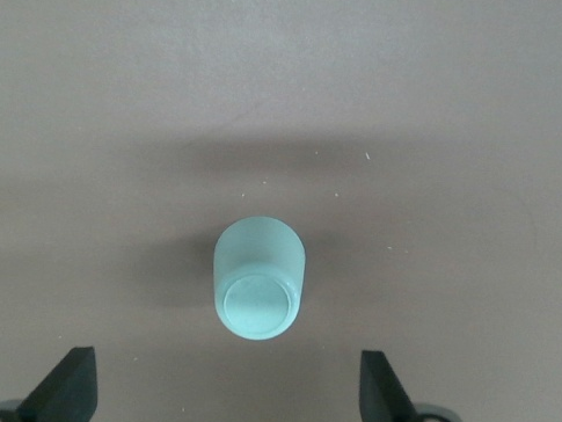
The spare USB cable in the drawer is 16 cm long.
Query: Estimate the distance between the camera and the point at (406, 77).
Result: 344 mm.
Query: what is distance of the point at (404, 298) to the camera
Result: 394 mm.
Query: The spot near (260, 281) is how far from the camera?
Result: 293 mm.
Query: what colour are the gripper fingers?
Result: black
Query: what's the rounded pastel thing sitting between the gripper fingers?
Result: a cup
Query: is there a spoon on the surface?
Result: no
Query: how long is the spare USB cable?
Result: 16 cm
